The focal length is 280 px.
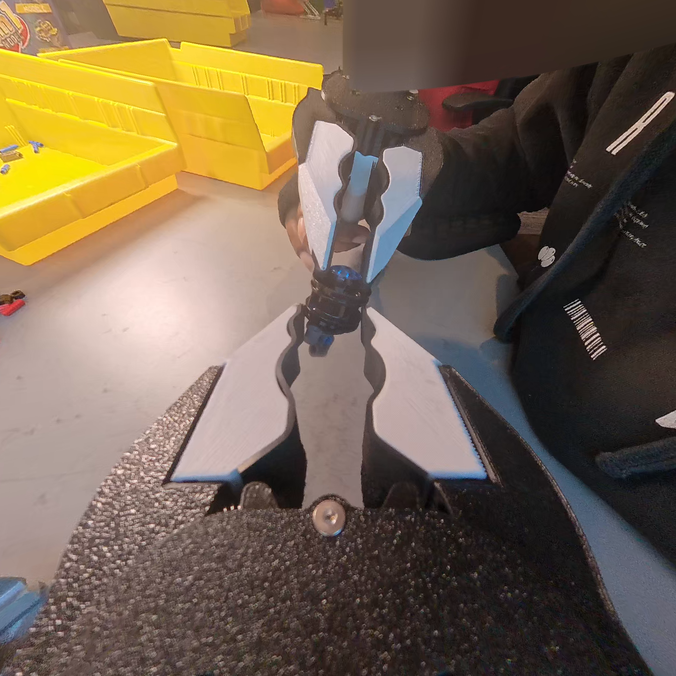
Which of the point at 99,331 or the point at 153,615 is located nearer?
the point at 153,615

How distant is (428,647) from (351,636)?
0.011m

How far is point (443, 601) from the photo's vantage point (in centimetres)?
4.2

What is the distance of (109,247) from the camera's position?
28.4 cm

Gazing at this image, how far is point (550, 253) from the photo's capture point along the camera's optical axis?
0.767 feet

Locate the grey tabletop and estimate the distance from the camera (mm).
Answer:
(128, 329), 223 mm

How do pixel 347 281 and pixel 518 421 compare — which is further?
pixel 518 421

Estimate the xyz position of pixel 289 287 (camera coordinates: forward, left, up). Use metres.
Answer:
(0.266, 0.045, 0.047)

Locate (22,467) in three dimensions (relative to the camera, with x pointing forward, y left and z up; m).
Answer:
(0.158, 0.176, -0.072)

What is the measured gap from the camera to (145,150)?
0.347 meters

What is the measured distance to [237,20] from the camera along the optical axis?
67.9cm

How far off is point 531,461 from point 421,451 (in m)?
0.025

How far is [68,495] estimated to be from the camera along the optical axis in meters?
0.152

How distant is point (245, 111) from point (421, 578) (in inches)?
15.63

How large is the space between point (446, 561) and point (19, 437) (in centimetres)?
24.1

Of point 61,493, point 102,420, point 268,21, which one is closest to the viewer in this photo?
point 61,493

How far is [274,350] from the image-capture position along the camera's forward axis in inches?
3.99

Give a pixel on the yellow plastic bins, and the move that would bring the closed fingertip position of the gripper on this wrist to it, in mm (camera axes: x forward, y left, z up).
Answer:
[110,146], offset (211, 293, 231)

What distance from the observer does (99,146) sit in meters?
0.371
